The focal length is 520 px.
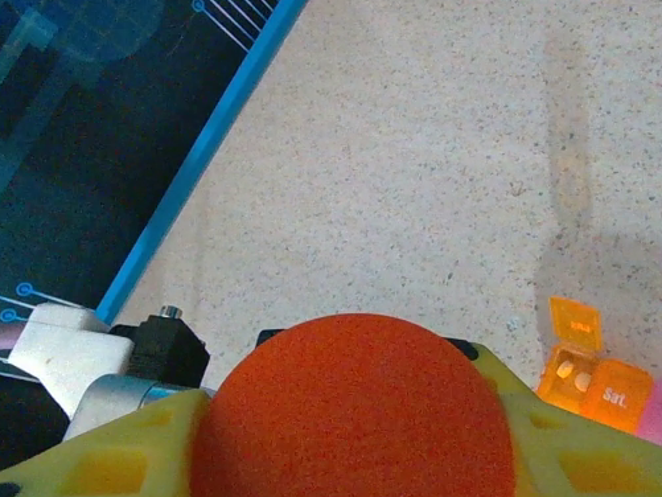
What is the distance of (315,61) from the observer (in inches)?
24.78

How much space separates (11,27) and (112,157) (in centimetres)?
18.0

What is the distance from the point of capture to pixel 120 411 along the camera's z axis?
4.03 inches

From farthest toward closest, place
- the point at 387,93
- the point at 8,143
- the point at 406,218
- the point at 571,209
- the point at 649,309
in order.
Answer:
the point at 8,143 → the point at 387,93 → the point at 406,218 → the point at 571,209 → the point at 649,309

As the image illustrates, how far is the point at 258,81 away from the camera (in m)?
0.708

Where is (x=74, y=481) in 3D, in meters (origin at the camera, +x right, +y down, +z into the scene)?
(-0.034, 0.031, 0.069)

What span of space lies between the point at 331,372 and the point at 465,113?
41.8 centimetres

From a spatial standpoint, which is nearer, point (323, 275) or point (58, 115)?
point (323, 275)

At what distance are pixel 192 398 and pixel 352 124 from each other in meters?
0.482

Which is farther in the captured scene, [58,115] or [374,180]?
[58,115]

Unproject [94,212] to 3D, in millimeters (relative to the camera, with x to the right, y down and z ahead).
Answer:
(-308, -48, 682)

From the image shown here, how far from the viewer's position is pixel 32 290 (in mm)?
660

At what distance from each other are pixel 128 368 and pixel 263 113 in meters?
0.570

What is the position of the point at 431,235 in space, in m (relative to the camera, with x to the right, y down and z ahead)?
(0.083, -0.011, 0.427)

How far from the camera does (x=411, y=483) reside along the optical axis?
7.3 cm

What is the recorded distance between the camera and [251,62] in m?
0.741

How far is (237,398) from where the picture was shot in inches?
3.21

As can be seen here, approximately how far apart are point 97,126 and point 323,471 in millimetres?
674

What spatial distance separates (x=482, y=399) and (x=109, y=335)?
87mm

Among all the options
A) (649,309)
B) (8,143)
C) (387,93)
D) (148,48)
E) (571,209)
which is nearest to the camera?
(649,309)

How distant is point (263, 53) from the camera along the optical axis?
73.5cm

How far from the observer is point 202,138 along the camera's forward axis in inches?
28.95

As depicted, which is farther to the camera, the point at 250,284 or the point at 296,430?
the point at 250,284
